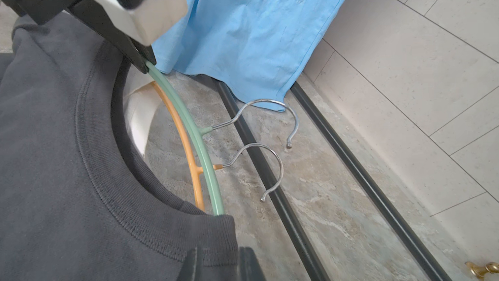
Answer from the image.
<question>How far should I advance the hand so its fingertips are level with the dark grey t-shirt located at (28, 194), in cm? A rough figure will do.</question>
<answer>4 cm</answer>
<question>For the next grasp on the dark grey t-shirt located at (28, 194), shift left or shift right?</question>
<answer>left</answer>
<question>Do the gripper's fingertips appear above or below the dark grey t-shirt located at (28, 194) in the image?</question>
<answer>below</answer>
